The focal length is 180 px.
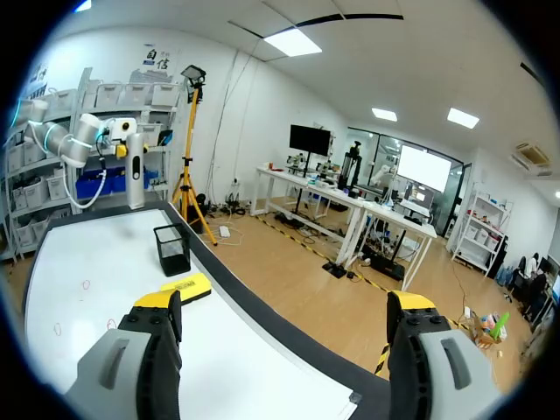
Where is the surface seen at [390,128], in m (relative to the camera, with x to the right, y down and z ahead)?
(3.233, -2.615, 4.500)

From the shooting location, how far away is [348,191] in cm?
201.2

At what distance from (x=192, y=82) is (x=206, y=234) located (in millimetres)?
1700

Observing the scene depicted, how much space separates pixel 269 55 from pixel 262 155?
1896 mm

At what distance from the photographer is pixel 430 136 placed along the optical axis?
362.4 cm

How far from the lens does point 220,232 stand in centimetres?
212.4

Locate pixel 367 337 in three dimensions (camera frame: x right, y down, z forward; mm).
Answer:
(627, 926, 1055)

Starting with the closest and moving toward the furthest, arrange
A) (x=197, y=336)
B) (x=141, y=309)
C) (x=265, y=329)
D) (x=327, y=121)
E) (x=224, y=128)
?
(x=141, y=309), (x=197, y=336), (x=265, y=329), (x=224, y=128), (x=327, y=121)

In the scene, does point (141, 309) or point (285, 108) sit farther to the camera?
point (285, 108)

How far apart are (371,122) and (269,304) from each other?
565.8cm

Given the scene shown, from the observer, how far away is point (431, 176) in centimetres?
145.9

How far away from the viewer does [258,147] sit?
3.145 m

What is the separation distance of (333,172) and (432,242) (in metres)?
2.899

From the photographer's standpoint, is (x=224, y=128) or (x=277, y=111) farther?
(x=277, y=111)

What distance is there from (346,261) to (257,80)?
3.132 metres

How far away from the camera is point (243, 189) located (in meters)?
3.208

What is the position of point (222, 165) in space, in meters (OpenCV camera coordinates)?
(-0.978, -0.764, 2.741)

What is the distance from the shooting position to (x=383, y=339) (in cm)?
102.8

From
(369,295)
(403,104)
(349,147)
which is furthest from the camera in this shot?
(349,147)

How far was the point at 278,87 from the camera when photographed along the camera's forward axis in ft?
9.618

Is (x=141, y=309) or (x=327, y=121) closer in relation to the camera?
(x=141, y=309)

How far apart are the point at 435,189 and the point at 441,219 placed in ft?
12.966

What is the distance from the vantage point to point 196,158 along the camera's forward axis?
2.357 metres
